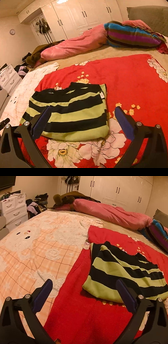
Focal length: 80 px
Distance from the rolled pink duvet @ 76,46 to the bright striped blanket @ 128,36? Use a full sentence.
The direct distance between the bright striped blanket @ 128,36 and the rolled pink duvet @ 76,46 works out to 52.2 centimetres.
Could you estimate how far the rolled pink duvet @ 76,46 is from the camera? Use a full sentence.
The range from the camera to the rolled pink duvet @ 76,46 is 75.2 centimetres.
From the camera's point of view, is the bright striped blanket @ 128,36 more than 40 centimetres away? True or false?
True.
Tell me the distance from the viewpoint to point 48,38. Use a full sentence.
From the lens, point 48,38 is about 267.6 centimetres away.
How far into the scene is the small white label @ 102,95, counting from the camera? Use a full sentence.
The depth at the small white label @ 102,95 is 28.0 centimetres.
Estimate depth: point 112,37. Use a full sentence.
The camera is separated from point 112,37 by 58.5 centimetres.
For this image, determine the depth of point 46,43. Use a full sentence.
Point 46,43 is at a depth of 280.8 centimetres.
